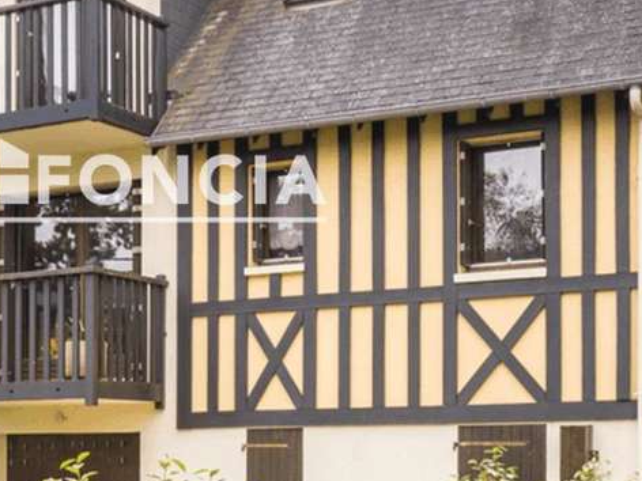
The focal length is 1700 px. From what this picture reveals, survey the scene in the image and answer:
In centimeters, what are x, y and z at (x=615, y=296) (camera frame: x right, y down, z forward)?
(219, 42, 1308)

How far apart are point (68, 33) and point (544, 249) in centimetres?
440

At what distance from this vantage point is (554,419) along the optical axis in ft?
43.3

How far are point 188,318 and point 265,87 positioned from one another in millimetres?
2104

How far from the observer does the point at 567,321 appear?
1323cm

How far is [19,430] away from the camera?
50.9 feet

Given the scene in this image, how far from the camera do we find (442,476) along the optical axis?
13537 millimetres

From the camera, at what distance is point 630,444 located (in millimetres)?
12928

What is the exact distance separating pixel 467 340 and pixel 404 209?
1176 millimetres

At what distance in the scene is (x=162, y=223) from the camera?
14.9 m

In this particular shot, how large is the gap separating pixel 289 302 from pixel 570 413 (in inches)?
99.7

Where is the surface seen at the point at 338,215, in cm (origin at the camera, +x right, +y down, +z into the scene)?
(14, -21, 1418)

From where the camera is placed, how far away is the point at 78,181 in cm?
1544

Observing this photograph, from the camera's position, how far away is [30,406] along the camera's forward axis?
50.4ft

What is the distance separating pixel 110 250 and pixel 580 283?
446 cm

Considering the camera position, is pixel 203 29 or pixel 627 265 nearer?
pixel 627 265

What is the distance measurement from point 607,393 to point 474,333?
3.69 feet

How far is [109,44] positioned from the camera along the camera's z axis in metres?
14.3

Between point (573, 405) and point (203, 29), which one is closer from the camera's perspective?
point (573, 405)

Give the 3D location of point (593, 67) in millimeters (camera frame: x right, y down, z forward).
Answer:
(2044, -1313, 13068)
